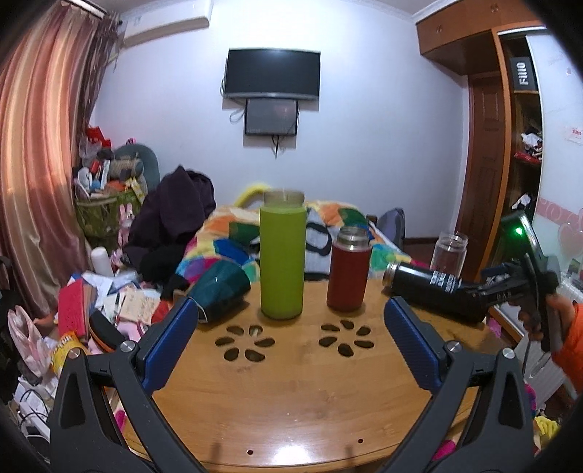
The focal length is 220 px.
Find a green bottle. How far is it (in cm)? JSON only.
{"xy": [282, 214], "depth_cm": 26.5}
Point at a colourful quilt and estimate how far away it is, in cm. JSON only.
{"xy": [227, 234], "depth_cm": 82.5}
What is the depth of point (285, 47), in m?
1.343
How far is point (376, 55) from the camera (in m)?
1.413
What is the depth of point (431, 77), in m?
1.510
